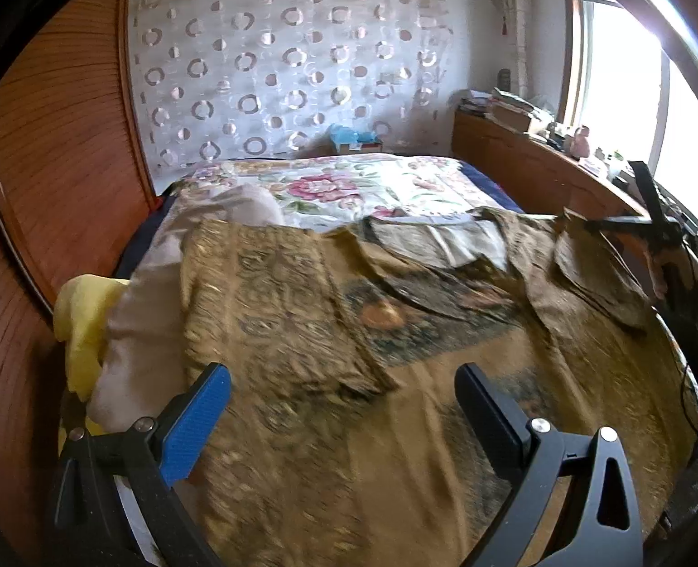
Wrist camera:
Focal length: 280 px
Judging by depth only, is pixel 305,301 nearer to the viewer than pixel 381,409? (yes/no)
no
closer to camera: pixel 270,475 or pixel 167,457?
pixel 167,457
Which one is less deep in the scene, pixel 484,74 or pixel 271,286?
pixel 271,286
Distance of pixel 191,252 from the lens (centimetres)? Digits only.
18.3
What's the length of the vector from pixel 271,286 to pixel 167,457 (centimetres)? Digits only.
16.2
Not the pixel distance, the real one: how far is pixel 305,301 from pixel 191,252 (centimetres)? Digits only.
9.5
